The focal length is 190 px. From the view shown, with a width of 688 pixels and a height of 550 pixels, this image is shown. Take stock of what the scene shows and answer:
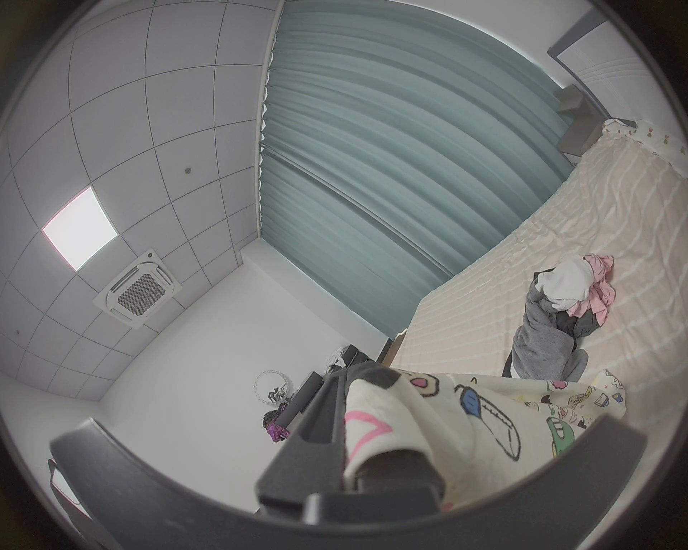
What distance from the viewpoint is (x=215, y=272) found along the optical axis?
2.71 m

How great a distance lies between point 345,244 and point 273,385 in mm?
2247

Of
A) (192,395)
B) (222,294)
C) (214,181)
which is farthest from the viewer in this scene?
(222,294)

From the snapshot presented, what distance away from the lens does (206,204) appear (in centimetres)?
182.4

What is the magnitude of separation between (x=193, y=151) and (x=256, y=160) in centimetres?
86.6

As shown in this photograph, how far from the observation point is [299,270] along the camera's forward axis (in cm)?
309.6

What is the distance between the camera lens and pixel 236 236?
2.66 m

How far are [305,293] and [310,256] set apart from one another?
0.61 meters

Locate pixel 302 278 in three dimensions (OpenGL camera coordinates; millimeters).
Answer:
(-680, -48, -3042)

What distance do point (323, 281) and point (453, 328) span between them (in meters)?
2.20

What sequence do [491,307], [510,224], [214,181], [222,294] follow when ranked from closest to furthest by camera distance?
[491,307] → [510,224] → [214,181] → [222,294]

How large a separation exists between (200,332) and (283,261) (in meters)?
1.82

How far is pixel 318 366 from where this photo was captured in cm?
266.8

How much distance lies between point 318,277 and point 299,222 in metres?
0.93

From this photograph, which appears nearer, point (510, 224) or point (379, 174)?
point (510, 224)

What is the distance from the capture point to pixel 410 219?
152.3cm

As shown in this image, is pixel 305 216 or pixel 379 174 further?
pixel 305 216

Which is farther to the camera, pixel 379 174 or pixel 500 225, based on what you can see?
pixel 379 174

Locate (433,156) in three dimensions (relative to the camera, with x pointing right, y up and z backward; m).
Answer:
(0.640, 0.849, -1.110)

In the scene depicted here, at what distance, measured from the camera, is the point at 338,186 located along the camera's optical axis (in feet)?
5.61

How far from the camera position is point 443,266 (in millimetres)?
1603

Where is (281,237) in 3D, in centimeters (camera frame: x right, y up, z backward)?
(-99.7, 60.6, -284.6)

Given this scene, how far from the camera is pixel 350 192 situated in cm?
167.9
